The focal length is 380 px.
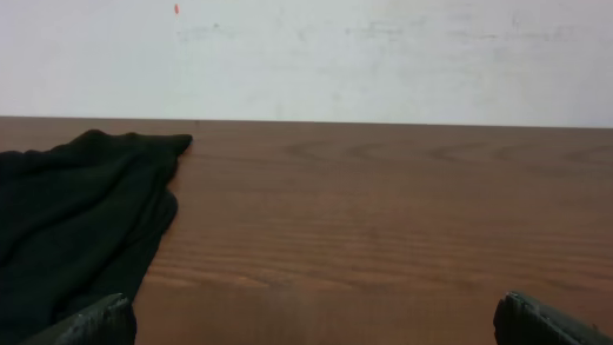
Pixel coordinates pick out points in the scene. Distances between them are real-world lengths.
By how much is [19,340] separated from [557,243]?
45.7cm

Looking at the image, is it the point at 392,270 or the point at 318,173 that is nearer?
the point at 392,270

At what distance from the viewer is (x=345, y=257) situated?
1.149ft

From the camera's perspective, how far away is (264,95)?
24.12 inches

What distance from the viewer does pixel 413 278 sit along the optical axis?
0.327 meters

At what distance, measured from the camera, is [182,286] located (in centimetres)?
31.9

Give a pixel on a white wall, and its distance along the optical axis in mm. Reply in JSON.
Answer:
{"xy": [350, 38], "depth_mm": 563}

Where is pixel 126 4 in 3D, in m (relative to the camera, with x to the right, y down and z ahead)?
(-0.255, -0.239, 0.549)

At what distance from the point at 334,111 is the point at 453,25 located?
8.48 inches

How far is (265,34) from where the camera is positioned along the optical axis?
56.4 centimetres

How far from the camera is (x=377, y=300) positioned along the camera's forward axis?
306 mm

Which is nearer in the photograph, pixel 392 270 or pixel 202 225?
pixel 392 270

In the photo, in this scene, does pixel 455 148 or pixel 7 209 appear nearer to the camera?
pixel 7 209

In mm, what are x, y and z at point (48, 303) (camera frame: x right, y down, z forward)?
(-180, 91, 267)

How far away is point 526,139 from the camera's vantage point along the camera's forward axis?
570 mm

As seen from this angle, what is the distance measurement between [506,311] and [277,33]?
0.537 m

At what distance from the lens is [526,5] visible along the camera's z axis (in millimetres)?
532

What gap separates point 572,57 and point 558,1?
0.298 feet
